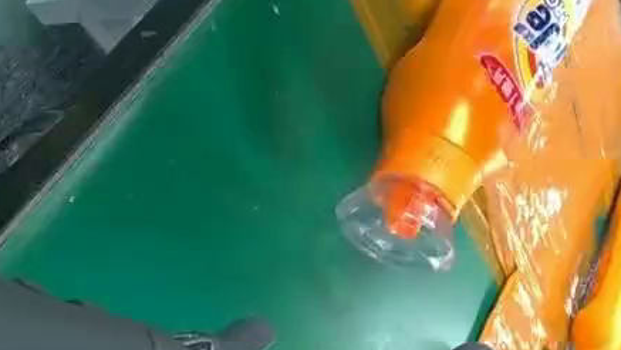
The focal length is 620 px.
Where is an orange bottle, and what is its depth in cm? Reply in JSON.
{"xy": [471, 77], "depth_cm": 29.6}
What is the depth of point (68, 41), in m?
0.878
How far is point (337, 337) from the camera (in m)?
0.340
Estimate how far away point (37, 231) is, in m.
0.201
